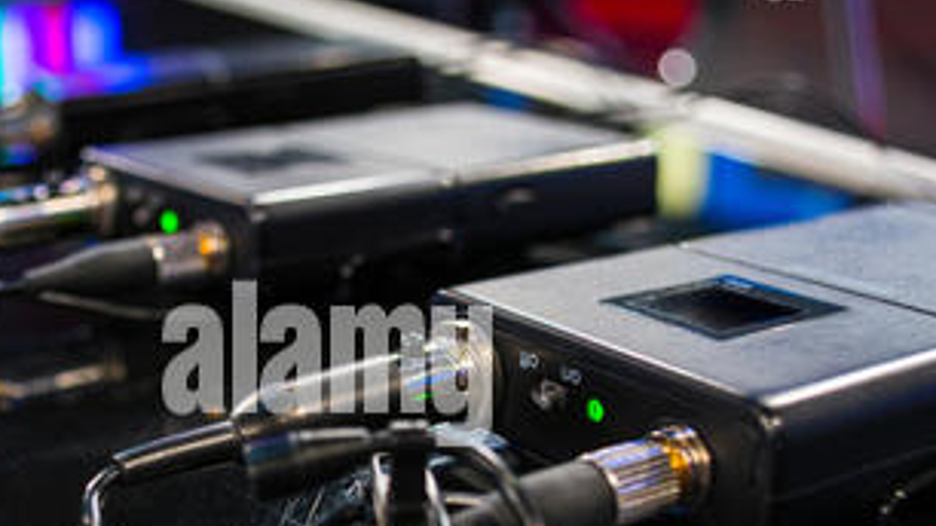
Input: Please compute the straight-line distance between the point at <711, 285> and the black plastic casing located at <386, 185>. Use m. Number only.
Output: 0.098
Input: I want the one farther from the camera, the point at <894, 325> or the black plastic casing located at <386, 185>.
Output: black plastic casing located at <386, 185>
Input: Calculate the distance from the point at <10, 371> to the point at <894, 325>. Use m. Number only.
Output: 0.159
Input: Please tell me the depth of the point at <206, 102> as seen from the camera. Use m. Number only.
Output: 0.532
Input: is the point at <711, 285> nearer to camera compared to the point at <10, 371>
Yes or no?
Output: Yes
